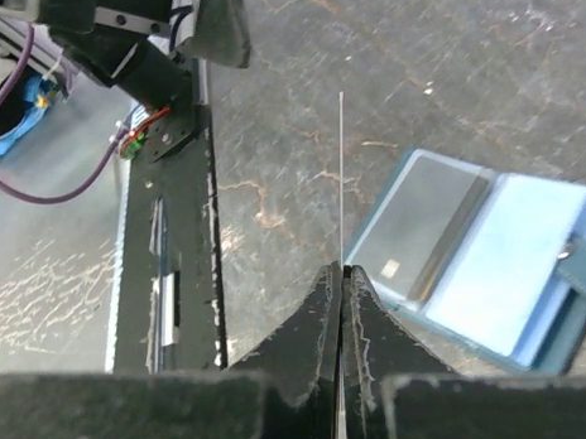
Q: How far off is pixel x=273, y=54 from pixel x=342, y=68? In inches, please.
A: Around 4.6 inches.
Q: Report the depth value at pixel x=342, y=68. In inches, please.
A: Around 18.8 inches.
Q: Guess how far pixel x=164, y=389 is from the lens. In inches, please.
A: Around 1.4 inches.
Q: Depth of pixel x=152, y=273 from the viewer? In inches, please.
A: Around 19.7 inches.
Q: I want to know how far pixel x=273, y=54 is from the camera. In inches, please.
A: Around 22.4 inches.
